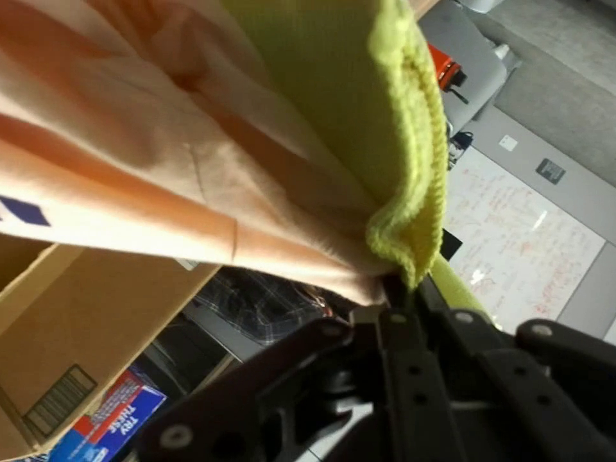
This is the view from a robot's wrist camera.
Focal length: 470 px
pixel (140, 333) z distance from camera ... 554mm
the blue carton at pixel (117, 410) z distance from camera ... 771mm
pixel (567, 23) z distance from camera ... 2719mm
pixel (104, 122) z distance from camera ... 144mm
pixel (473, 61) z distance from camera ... 1512mm
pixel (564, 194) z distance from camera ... 3080mm
